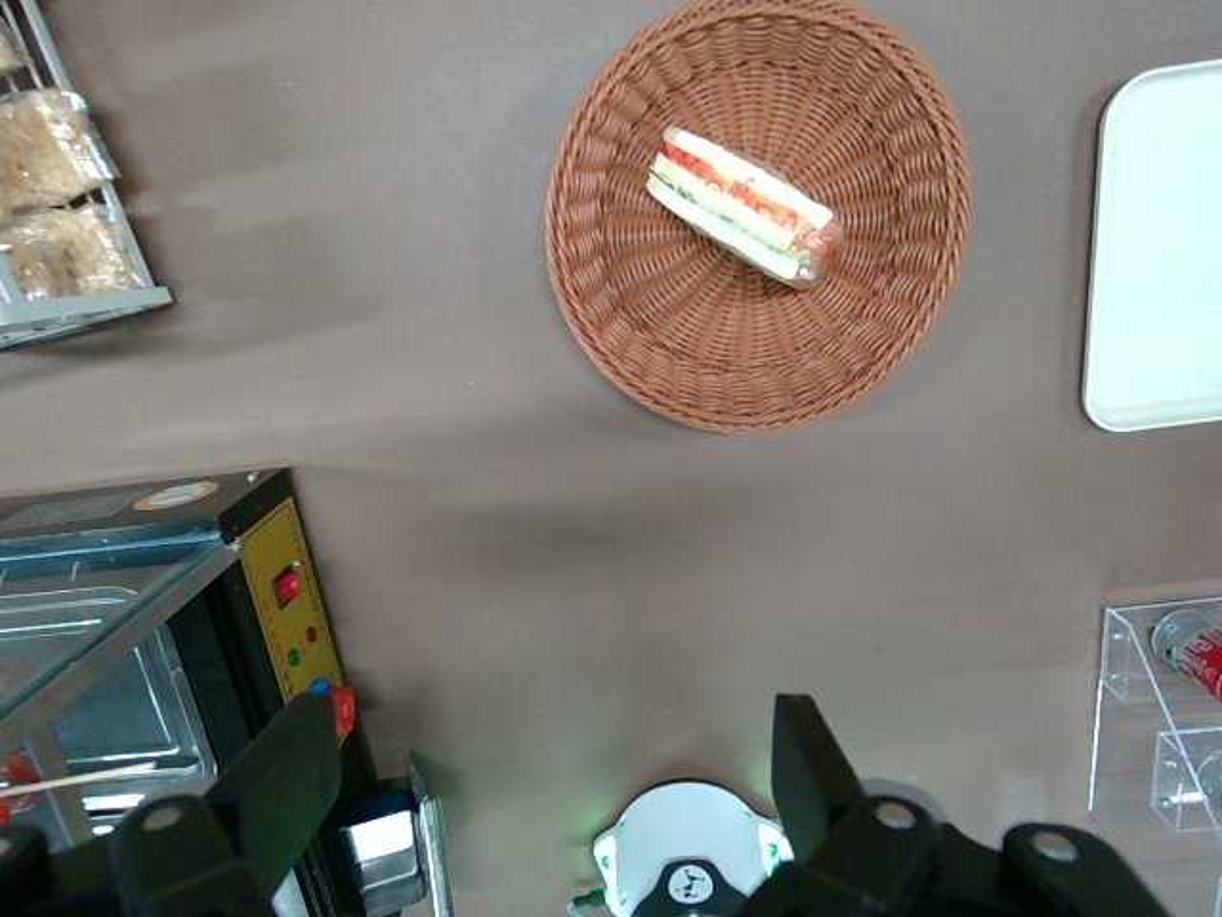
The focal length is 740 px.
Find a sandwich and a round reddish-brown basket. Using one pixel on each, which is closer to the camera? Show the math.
Sandwich: at (745, 207), depth ≈ 46.6 cm
Round reddish-brown basket: at (631, 325), depth ≈ 56.9 cm
Comparison: 46.6 < 56.9
Answer: sandwich
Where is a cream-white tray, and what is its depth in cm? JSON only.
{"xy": [1165, 251], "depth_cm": 56.1}
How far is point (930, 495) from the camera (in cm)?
62.8
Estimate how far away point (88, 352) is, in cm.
60.3
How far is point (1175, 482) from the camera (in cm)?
61.9
